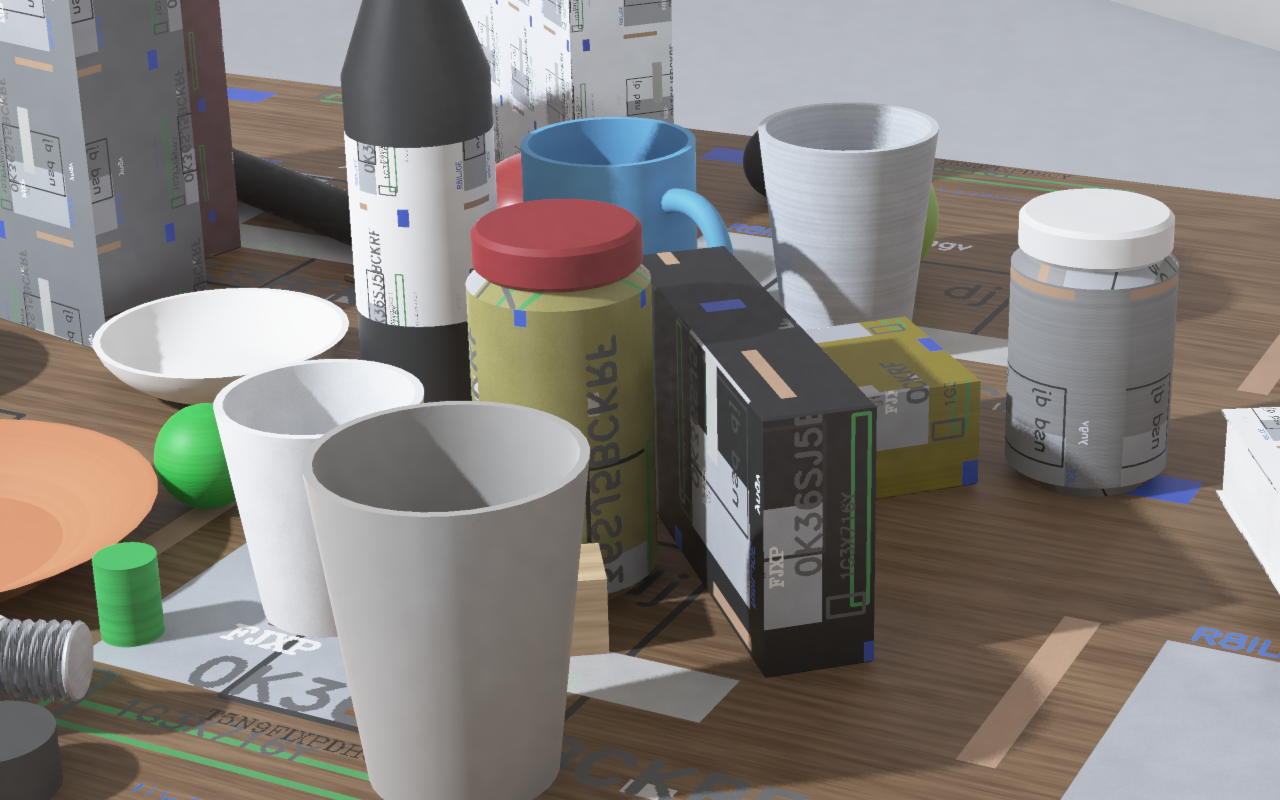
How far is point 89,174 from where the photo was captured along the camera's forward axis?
1.07 metres

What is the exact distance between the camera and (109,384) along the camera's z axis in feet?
3.51

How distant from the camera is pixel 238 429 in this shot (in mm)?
819

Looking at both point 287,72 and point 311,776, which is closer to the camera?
point 311,776

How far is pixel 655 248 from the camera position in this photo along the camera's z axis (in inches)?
40.85

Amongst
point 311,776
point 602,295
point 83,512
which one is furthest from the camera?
point 83,512

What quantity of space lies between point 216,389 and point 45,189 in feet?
0.48

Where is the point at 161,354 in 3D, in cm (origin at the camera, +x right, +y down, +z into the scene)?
(-20.7, -2.0, 108.3)

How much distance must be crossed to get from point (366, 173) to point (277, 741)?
0.29m

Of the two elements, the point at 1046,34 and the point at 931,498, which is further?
the point at 1046,34

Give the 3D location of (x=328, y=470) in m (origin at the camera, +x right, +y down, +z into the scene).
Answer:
(-0.092, 0.021, 0.743)

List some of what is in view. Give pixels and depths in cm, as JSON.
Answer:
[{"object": "bowl", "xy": [216, 339], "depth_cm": 109.7}, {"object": "box", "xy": [763, 465], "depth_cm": 78.6}]

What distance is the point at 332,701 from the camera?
2.654 ft

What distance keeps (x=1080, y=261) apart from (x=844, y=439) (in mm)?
159

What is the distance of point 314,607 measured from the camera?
33.23 inches

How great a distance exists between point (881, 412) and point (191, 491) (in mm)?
258

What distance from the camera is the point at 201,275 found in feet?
3.72

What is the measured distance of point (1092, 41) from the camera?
14.770ft
